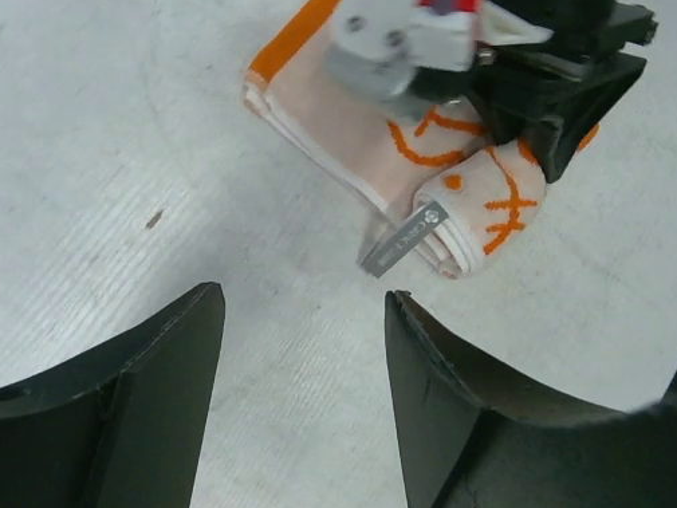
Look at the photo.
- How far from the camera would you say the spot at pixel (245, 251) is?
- Roughly 292 mm.
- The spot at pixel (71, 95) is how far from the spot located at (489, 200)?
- My estimate is 229 mm.
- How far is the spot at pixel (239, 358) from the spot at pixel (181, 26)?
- roughly 186 mm
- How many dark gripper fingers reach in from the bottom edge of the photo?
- Two
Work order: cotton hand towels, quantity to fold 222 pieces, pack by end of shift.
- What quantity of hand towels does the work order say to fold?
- The work order says to fold 222 pieces.
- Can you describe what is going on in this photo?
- A pale cloth with orange markings and an orange border lies partly folded on a light surface, with a grey tag sticking out of it. A black and white mechanical device, possibly another gripper, is over the cloth at the top right. Two dark gripper fingers are open in the foreground.
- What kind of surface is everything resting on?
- A plain, pale grey-white surface
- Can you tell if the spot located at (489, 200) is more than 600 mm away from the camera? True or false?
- false
